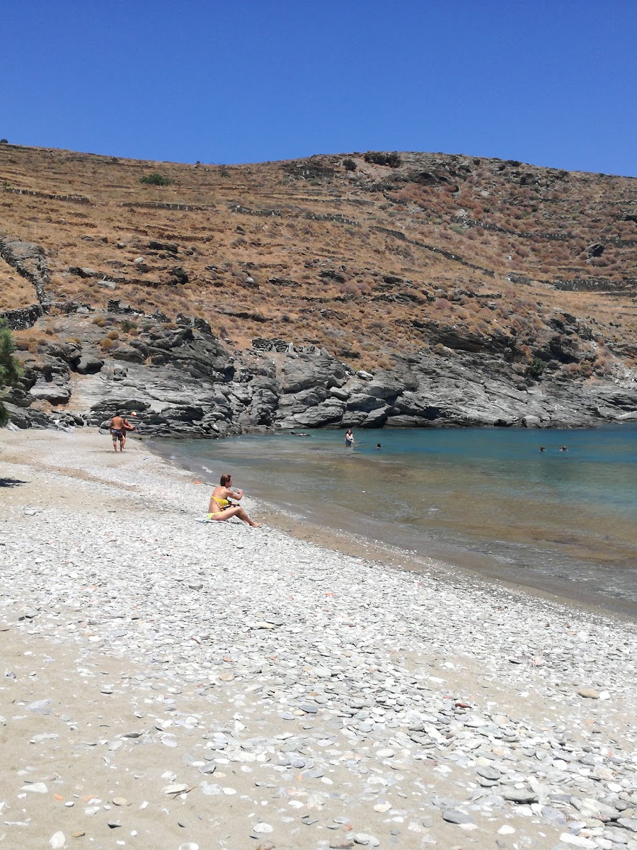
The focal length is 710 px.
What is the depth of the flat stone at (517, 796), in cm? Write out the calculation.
Opposite edges: (501, 795), (538, 798)
Real span ~ 29.0 cm
Apparent span = sqrt((538 - 501)**2 + (798 - 795)**2) = 37 px
Depth = focal length * real span / apparent span = 710 * 29.0 / 37 = 556.5 cm
